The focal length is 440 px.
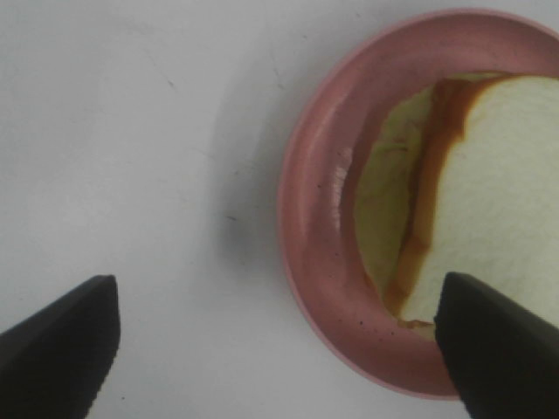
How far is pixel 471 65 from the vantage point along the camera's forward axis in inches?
9.70

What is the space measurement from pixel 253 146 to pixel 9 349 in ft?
0.582

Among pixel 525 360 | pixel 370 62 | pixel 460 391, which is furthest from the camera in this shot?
pixel 370 62

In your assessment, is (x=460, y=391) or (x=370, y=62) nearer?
(x=460, y=391)

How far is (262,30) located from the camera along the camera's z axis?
24.6 centimetres

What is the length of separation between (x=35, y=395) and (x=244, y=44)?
20.5 centimetres

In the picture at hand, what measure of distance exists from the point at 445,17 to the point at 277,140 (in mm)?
109

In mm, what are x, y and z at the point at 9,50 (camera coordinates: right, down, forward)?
(-139, -73, 227)

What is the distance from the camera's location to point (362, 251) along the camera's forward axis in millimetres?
235

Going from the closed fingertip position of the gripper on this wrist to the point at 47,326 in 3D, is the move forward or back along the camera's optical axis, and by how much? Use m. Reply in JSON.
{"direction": "back", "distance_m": 0.033}

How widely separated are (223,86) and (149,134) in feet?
0.157

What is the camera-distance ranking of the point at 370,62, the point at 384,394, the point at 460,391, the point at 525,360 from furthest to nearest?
the point at 384,394, the point at 370,62, the point at 460,391, the point at 525,360

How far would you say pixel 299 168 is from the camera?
0.801 ft

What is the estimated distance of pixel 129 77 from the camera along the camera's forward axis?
0.236 meters

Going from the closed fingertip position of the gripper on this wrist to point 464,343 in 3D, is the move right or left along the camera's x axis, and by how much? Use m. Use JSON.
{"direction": "right", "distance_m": 0.045}

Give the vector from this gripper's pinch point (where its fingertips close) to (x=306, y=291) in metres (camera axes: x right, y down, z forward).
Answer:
(0.015, 0.024, 0.121)

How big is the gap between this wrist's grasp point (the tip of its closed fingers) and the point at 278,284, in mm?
128

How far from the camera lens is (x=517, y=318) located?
9.2 cm

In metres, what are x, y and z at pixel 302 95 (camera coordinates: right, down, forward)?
(0.013, -0.055, 0.248)

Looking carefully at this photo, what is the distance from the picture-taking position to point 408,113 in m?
0.234

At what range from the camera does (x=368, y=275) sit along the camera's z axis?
24.2 cm

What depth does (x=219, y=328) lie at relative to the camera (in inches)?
9.58

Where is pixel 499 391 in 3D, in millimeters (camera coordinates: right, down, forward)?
(47, 42, 94)

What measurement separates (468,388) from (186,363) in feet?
0.571

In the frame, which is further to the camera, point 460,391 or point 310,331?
point 310,331

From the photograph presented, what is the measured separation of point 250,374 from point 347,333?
2.33 inches
